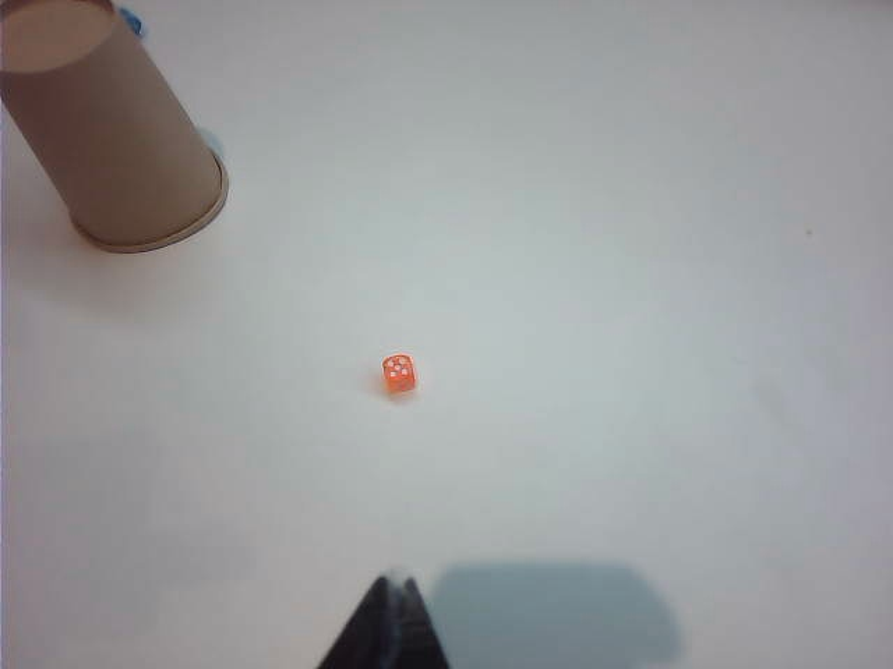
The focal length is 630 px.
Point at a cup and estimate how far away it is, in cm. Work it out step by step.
Position in the image: (119, 140)
Edge pixels: (34, 154), (164, 78)
Span in the image = √((164 − 34)² + (154 − 78)²) = 151 px
Real span ≈ 6.1 cm
Distance = focal length × real span / span in the image = 630 × 6.1 / 151 = 25.5 cm
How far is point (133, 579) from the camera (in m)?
0.234
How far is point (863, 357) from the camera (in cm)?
27.5
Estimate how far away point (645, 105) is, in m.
0.348
